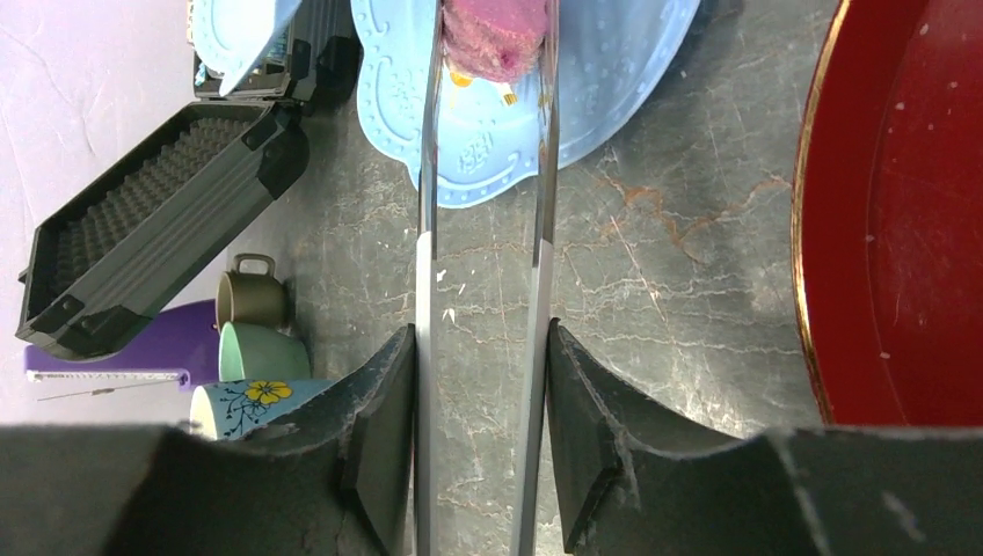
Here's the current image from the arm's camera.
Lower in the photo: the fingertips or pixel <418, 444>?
Pixel <418, 444>
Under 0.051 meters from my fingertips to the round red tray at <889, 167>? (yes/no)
No
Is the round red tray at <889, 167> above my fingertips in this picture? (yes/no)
Yes
